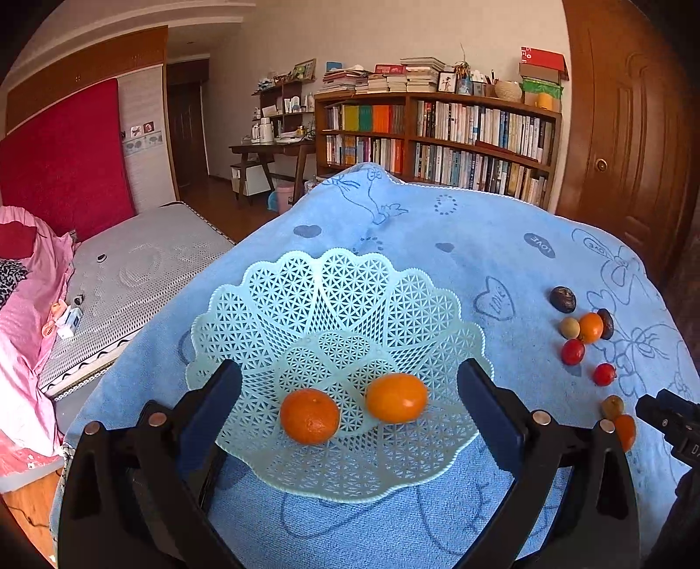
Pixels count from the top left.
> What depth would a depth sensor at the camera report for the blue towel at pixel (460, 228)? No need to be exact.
About 442 millimetres
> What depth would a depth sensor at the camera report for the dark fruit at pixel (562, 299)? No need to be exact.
About 269 millimetres
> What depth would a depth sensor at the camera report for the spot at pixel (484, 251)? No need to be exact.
About 380 millimetres
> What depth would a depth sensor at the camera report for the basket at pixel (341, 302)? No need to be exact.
About 267 millimetres
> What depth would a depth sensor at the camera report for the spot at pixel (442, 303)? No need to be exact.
About 232 millimetres
